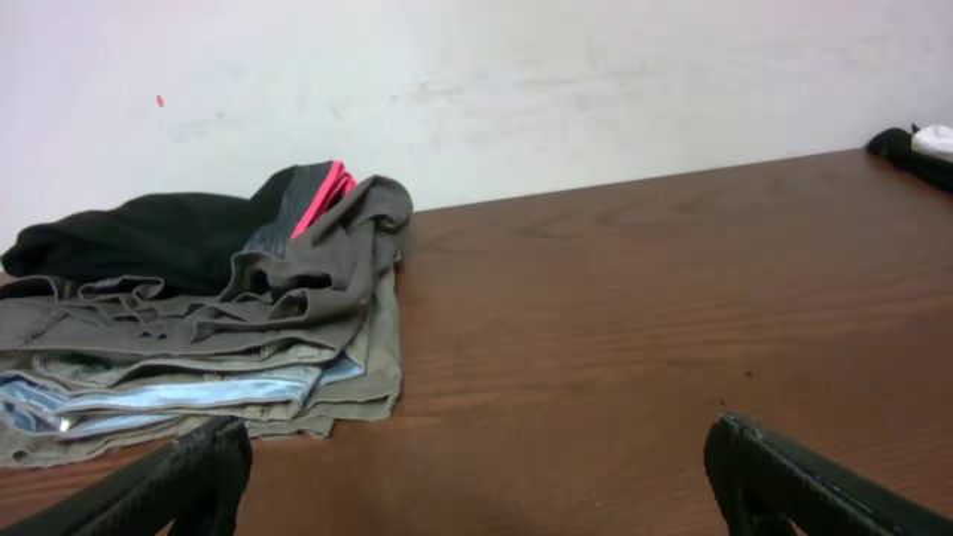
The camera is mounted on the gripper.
how much further does the gripper need to advance to be level with the black garment at pixel [170, 237] 0.297 m
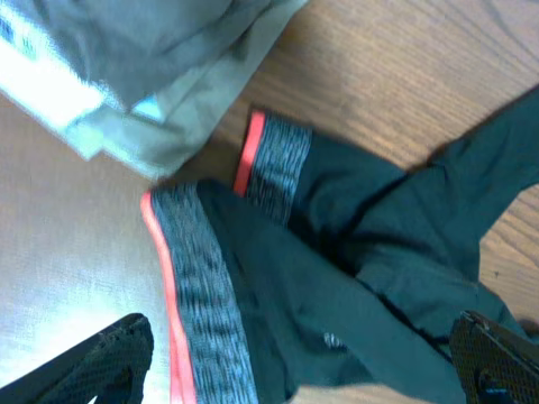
how much further does the gripper need to advance to be level with the dark garment at pixel [321, 267] 0.115 m
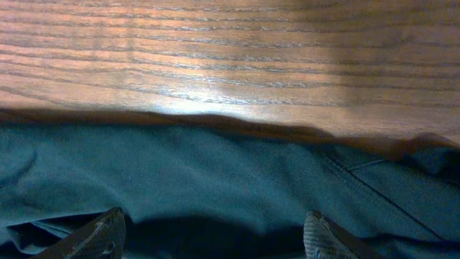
how much further does the gripper need to advance to be level with the dark garment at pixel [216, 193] 0.061 m
